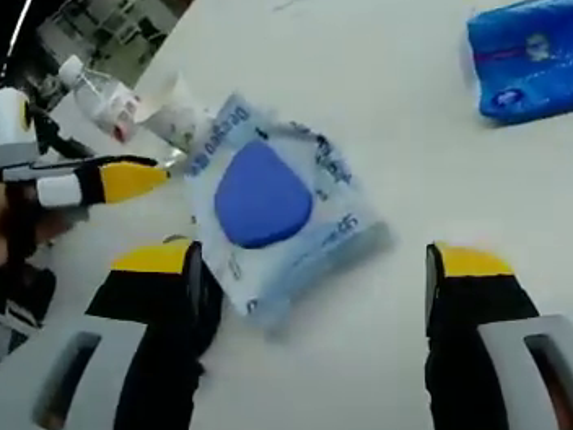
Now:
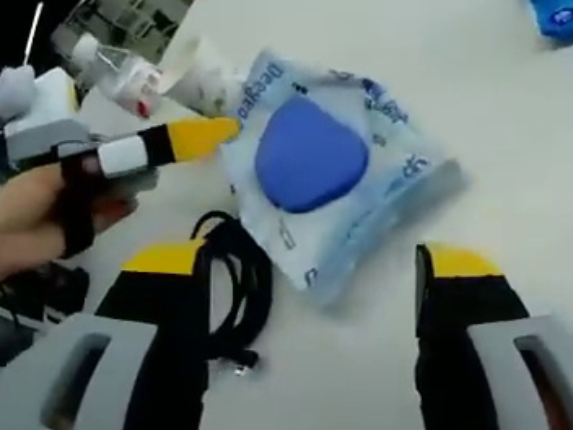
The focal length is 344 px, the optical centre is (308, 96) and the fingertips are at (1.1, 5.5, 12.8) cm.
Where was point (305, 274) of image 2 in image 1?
[247, 303]
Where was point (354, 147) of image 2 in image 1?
[301, 196]
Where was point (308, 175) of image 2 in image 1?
[259, 215]
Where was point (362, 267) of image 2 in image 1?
[299, 302]
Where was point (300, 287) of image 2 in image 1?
[242, 314]
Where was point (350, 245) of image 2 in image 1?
[289, 283]
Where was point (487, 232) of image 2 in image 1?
[404, 287]
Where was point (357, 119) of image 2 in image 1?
[307, 171]
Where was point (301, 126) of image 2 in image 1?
[259, 169]
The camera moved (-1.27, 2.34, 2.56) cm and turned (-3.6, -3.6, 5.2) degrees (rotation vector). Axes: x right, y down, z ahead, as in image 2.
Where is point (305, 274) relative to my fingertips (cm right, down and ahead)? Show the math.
Same point in image 1: (247, 303)
Lens distortion: too large to triangulate
Depth by eye ≈ 16.6 cm
Right of the camera ≈ -0.2 cm
Down from the camera ≈ 9.5 cm
From the fingertips = (right, down, depth) − fingertips = (-0.2, 9.5, 16.6) − (1.1, 5.5, 12.8) = (-1.3, 4.0, 3.8) cm
Would closing now pinch that exact spot? no
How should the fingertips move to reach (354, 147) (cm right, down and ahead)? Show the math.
Same point in image 1: (301, 196)
Lens distortion: too large to triangulate
Depth by eye ≈ 20.8 cm
Right of the camera = (x − centre x) × depth / focal length = (354 − 308) × 20.8 / 344 = 2.8 cm
Down from the camera = (y − centre y) × depth / focal length = (147 − 96) × 20.8 / 344 = 3.1 cm
From the fingertips = (right, down, depth) − fingertips = (2.8, 3.1, 20.8) − (1.1, 5.5, 12.8) = (1.7, -2.4, 8.0) cm
Would closing now pinch that exact spot? no
